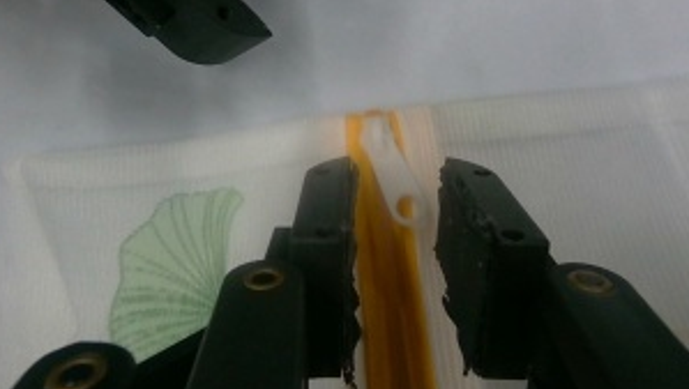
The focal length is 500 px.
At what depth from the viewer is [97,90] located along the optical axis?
13.9cm

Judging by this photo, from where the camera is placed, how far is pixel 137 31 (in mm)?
145

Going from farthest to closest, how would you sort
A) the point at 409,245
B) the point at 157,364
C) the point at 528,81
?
1. the point at 528,81
2. the point at 409,245
3. the point at 157,364

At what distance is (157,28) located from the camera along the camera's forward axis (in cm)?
10.8

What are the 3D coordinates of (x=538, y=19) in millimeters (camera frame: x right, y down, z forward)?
(56, -50, 142)

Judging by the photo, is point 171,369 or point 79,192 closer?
point 171,369

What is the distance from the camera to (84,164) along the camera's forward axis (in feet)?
0.432

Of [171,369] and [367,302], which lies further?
[367,302]

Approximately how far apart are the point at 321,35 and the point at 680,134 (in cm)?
9.9

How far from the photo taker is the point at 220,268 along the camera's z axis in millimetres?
110

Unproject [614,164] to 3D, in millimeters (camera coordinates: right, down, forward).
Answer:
(68, -8, 126)

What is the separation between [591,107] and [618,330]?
0.088 meters

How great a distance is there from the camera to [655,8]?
5.54 inches

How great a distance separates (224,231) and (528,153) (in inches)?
3.10

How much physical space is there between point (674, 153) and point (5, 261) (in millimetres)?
170

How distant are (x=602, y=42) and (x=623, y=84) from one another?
14mm

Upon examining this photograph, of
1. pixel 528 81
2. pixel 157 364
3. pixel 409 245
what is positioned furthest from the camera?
pixel 528 81

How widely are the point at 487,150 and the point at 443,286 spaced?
3.4 centimetres

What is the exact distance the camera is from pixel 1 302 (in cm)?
12.2

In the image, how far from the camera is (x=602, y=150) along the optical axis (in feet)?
0.417

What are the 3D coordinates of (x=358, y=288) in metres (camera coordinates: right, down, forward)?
(0.003, 0.020, 0.109)

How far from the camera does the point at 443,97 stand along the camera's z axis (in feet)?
0.439
